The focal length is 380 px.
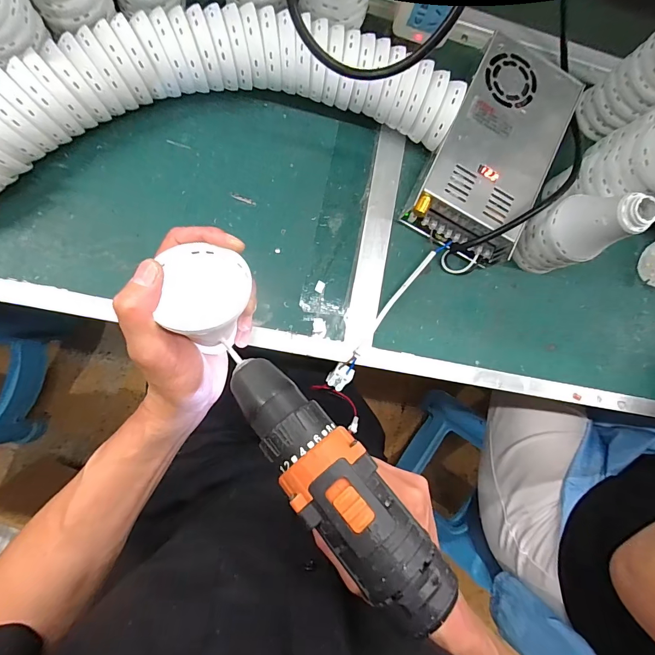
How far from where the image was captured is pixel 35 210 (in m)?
0.36

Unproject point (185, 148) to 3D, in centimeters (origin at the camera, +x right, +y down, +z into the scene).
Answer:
(-14.5, -18.2, 38.9)

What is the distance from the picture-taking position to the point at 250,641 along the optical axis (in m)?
0.21

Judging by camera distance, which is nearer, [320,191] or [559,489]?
[320,191]

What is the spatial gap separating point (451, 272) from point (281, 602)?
1.107 feet

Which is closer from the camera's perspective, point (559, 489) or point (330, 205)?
point (330, 205)

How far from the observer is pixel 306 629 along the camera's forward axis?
0.22 metres

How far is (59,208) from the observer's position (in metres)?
0.37

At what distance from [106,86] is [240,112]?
0.397 feet

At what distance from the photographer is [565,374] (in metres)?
0.45

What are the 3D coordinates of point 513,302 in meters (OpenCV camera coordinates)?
(0.214, -0.029, 0.436)

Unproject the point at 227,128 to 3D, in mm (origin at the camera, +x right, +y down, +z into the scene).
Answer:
(-104, -207, 396)

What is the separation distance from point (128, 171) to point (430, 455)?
88.4 centimetres

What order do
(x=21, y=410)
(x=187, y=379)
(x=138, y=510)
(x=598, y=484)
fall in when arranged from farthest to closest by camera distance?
(x=21, y=410), (x=598, y=484), (x=138, y=510), (x=187, y=379)

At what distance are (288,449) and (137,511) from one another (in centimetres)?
16.2

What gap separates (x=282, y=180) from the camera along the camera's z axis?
1.315ft

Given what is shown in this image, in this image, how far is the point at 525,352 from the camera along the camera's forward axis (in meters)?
0.43

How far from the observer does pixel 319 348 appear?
1.302 ft

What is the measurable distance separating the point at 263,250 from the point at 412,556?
29.9cm

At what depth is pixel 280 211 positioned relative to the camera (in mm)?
399

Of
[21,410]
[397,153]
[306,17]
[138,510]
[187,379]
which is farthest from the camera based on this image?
[21,410]

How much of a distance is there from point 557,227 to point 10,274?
0.53 m

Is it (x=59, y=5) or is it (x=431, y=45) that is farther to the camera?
(x=59, y=5)
